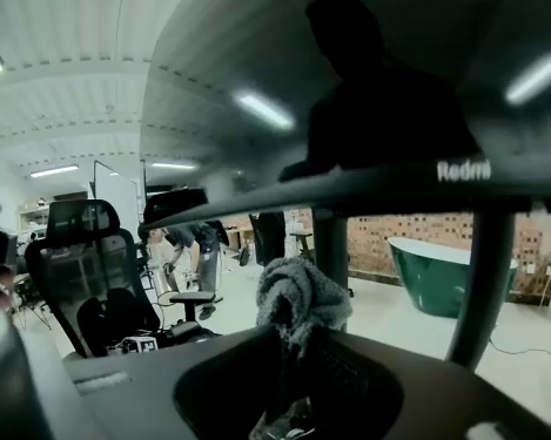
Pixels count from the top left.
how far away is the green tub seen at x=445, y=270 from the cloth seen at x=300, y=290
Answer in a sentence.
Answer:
As the crow flies, the cloth seen at x=300, y=290 to the green tub seen at x=445, y=270 is 169.0cm.
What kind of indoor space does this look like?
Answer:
A workshop or open-plan office
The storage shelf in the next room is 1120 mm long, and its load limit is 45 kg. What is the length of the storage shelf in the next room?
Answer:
The storage shelf is 1120 mm long.
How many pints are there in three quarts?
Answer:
There are six pints in three quarts.
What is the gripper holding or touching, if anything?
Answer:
It seems to be holding a fuzzy grey cloth.
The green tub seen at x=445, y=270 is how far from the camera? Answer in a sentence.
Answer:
The camera's distance to the green tub seen at x=445, y=270 comes out to 102.7cm.
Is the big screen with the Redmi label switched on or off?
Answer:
Off, or showing only black
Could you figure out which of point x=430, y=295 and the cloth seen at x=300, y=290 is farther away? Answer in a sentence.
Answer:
Given point x=430, y=295 and the cloth seen at x=300, y=290, the farther one from the lens is point x=430, y=295.
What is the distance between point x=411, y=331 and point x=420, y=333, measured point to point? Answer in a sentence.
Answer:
Measured point to point, point x=411, y=331 and point x=420, y=333 are 7.2cm apart.
